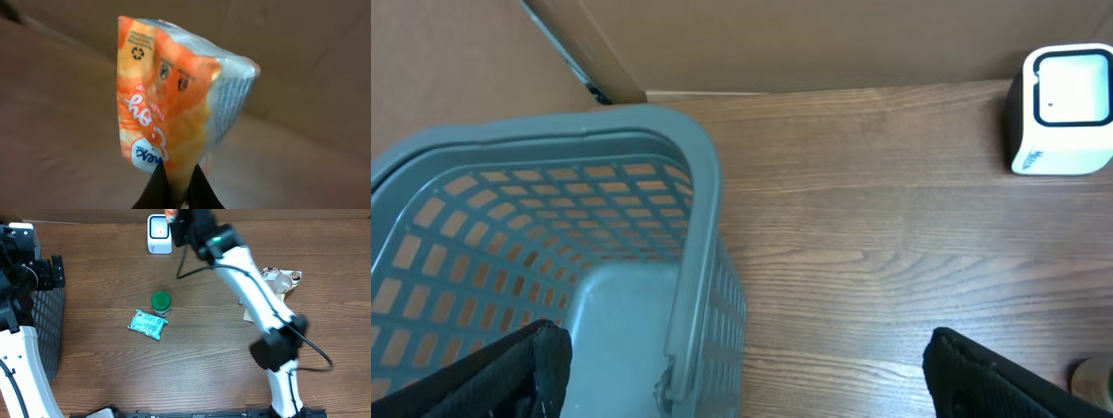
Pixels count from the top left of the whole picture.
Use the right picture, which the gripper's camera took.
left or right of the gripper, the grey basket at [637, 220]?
left

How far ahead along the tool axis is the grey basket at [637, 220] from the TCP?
0.260 metres

